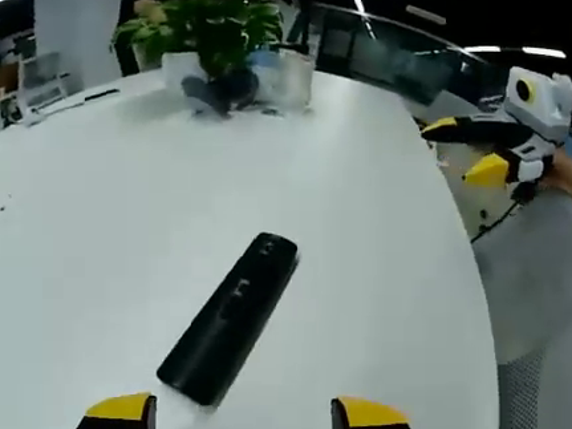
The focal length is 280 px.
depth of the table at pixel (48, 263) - 0.190m.
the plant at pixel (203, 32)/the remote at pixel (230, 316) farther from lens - The plant.
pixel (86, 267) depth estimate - 0.197m.
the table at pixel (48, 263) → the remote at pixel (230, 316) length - 0.186m.
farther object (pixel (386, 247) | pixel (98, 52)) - Pixel (98, 52).
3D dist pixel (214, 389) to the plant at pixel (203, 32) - 0.626m.
